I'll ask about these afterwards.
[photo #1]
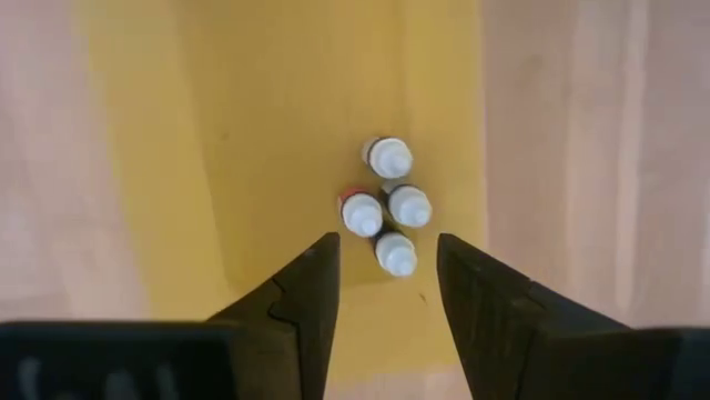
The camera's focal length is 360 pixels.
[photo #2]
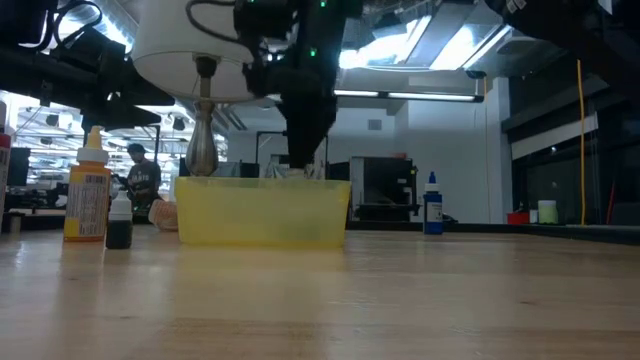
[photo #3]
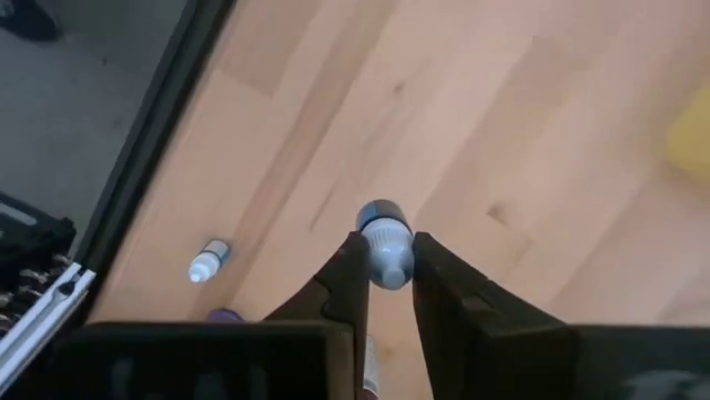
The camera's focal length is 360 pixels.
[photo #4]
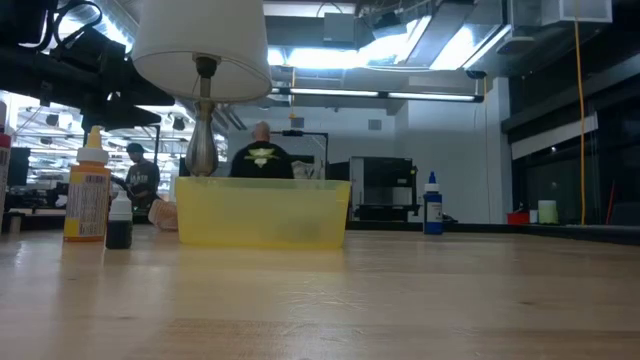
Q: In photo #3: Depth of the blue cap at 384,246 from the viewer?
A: 0.099 metres
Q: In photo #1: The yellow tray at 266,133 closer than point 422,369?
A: yep
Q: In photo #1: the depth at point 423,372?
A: 0.219 metres
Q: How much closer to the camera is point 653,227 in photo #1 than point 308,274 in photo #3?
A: 0.062 metres
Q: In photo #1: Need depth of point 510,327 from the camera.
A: 0.063 metres
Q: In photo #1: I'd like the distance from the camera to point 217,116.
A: 0.179 metres
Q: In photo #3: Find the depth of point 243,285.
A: 0.284 metres
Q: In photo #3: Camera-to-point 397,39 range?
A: 0.247 metres
